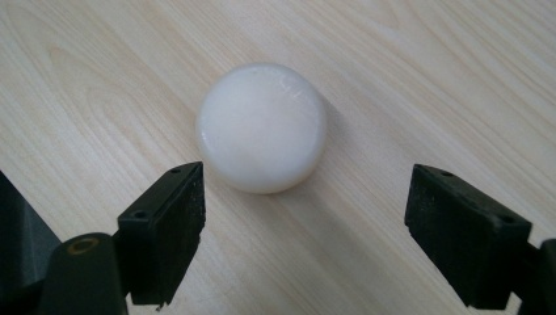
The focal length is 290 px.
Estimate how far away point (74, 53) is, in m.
0.178
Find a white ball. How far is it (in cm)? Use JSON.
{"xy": [261, 118], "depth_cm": 13.6}
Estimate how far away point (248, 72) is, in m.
0.139
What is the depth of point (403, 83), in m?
0.174
